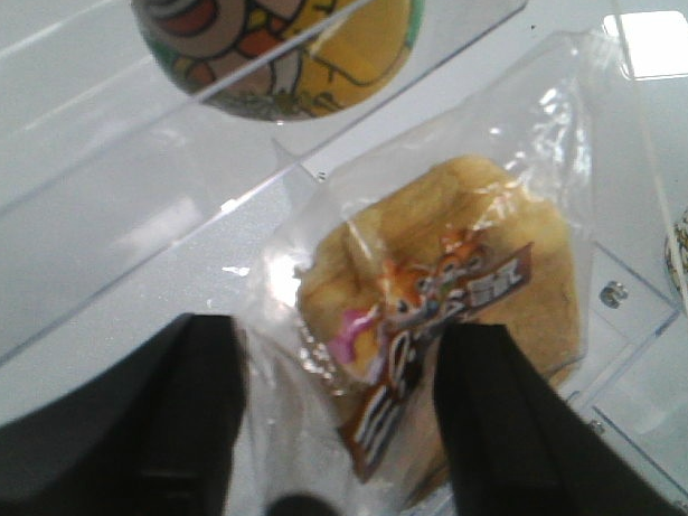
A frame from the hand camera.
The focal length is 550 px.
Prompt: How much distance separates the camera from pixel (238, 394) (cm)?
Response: 10.2 cm

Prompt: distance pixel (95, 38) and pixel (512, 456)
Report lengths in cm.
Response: 44.0 cm

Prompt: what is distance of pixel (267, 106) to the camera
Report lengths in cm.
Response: 11.9 cm

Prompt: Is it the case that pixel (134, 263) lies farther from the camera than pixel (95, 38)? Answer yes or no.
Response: no

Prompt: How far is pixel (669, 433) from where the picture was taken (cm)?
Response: 27.3 cm

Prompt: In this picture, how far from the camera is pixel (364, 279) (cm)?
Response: 10.8 cm

